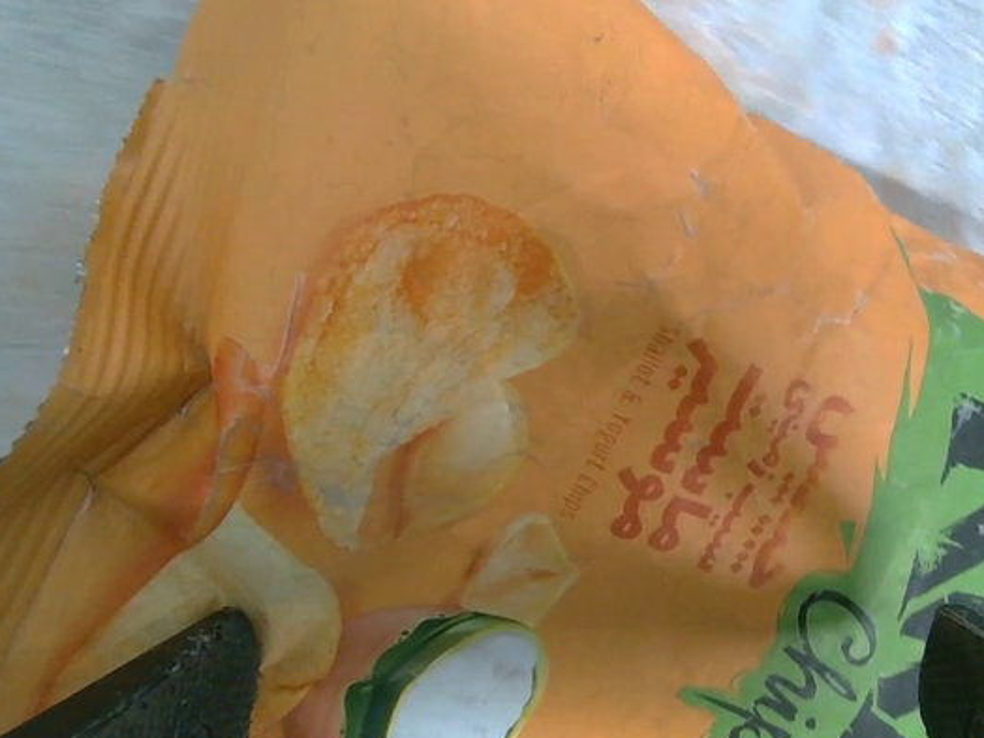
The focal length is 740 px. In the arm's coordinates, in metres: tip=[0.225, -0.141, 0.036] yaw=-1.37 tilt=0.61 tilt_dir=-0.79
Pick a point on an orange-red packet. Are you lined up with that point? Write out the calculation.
Orange-red packet: at (590, 447)
Going straight down, the gripper lands at: (583, 643)
Offset right in the picture ≈ 0.000 m
Offset up in the picture ≈ 0.026 m
Picture right, in the arm's axes = (cos(yaw), sin(yaw)) = (cos(-1.37), sin(-1.37)) = (0.199, -0.980)
Picture up, in the arm's axes = (-sin(yaw), cos(yaw)) = (0.980, 0.199)
Move = offset right * picture right + offset up * picture up = 0.000 * (0.199, -0.980) + 0.026 * (0.980, 0.199) = (0.025, 0.005) m
Goal = tip + move = (0.225, -0.141) + (0.025, 0.005) = (0.250, -0.136) m
Distance to move = sqrt(0.025^2 + 0.005^2) = 0.025 m
Lined up (within 0.02 m)? 0.025 >= 0.02, so no
